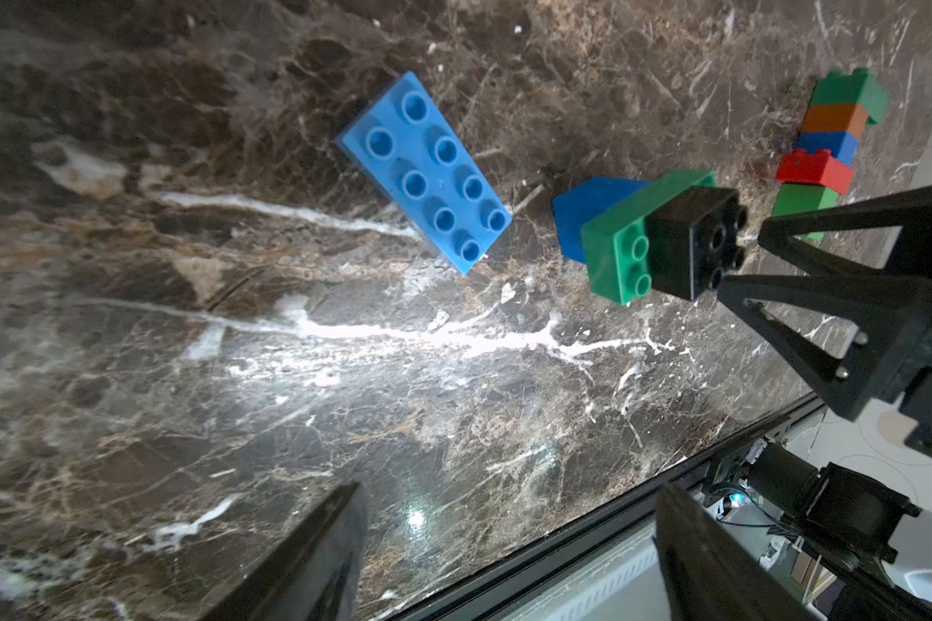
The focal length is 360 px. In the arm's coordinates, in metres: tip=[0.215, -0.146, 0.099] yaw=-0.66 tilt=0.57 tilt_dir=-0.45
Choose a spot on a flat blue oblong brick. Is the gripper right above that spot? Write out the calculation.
Flat blue oblong brick: pixel (424, 171)
Spot straight below the gripper: (402, 355)
Gap right in the picture ≈ 0.010 m
Gap up in the picture ≈ 0.076 m
Picture right, in the arm's axes = (cos(yaw), sin(yaw)) = (cos(-0.66), sin(-0.66)) = (0.790, -0.613)
Picture up, in the arm's axes = (-sin(yaw), cos(yaw)) = (0.613, 0.790)
Move = gap right × picture right + gap up × picture up = 0.010 × (0.790, -0.613) + 0.076 × (0.613, 0.790) = (0.054, 0.054) m
New position = tip + move = (0.215, -0.146) + (0.054, 0.054) = (0.269, -0.092) m
Distance to move = √(0.054² + 0.054²) = 0.076 m
Lined up (within 0.02 m)? 0.076 ≥ 0.02, so no
